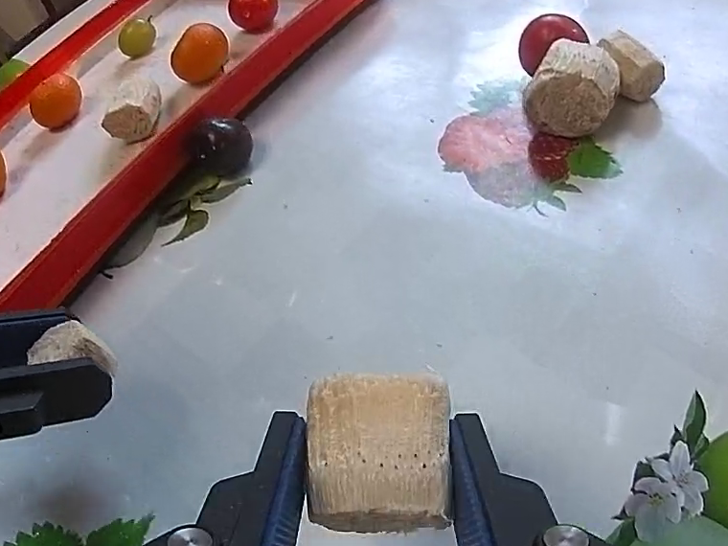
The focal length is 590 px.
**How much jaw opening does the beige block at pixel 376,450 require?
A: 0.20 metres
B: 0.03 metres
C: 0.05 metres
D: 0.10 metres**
B

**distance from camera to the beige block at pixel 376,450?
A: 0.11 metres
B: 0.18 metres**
A

